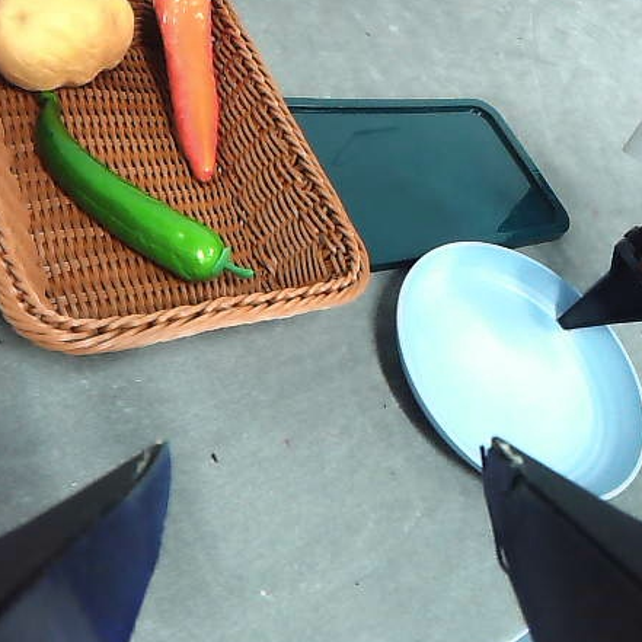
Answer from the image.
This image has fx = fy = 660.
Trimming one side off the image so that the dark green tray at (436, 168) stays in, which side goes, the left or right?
left
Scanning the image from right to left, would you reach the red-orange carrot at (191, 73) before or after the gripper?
after
